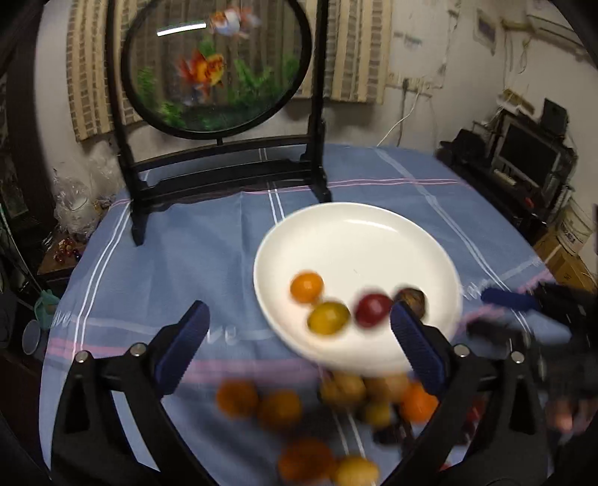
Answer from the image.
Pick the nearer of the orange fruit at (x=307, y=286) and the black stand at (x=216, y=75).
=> orange fruit
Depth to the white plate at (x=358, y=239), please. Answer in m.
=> 0.328
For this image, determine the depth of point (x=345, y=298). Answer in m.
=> 0.258
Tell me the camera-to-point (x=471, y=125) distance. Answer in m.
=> 1.066
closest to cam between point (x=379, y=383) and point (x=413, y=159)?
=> point (x=379, y=383)
